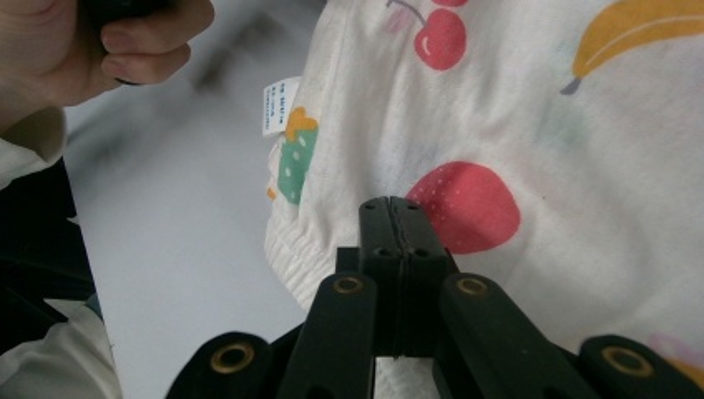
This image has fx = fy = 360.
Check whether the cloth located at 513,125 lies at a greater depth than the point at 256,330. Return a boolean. false
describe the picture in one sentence A black gripper is over a white cloth printed with colorful fruit on a pale surface, with a person's hand at the upper left.
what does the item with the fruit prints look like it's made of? Soft fabric, likely cotton
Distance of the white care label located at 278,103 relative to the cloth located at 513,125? 11.0 cm
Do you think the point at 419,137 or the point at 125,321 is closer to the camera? the point at 419,137
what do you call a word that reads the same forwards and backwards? It's called a palindrome.
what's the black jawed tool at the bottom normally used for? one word Gripping
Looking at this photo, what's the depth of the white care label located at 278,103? 17.1 cm
